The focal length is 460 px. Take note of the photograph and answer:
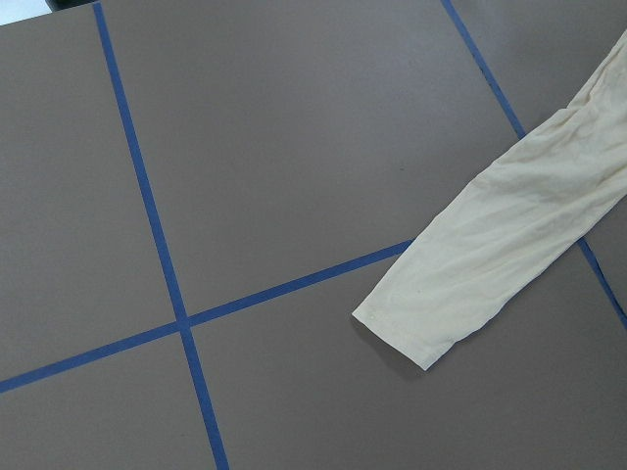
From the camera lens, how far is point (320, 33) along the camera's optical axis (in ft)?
1.758

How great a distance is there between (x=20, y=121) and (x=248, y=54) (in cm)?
25.8

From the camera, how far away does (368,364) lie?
42.2 cm

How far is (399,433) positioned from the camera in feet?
1.327

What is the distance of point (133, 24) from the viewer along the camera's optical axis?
1.742 ft

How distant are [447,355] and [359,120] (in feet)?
0.859

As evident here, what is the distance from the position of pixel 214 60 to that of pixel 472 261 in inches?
14.17

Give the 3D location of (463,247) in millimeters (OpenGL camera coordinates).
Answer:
(150, -10, -457)

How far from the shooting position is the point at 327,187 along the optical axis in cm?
47.6

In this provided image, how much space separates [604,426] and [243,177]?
0.416 metres

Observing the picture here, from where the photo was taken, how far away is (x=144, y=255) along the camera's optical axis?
0.447 m

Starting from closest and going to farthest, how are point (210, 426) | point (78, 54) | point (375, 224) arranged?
point (210, 426)
point (375, 224)
point (78, 54)

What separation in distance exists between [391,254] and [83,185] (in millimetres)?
321

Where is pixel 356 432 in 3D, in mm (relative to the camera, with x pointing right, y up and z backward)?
(37, -172, -404)

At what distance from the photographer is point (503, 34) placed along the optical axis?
544 mm

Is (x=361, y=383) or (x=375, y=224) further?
(x=375, y=224)

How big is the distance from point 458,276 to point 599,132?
0.786 feet

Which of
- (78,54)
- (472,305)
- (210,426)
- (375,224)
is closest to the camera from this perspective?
(210,426)

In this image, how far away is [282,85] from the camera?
512 millimetres

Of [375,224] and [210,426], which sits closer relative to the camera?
[210,426]

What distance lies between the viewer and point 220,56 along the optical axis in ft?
1.711

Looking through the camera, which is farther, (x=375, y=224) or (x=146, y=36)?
(x=146, y=36)

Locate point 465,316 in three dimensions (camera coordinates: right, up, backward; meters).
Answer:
(0.144, -0.075, -0.432)
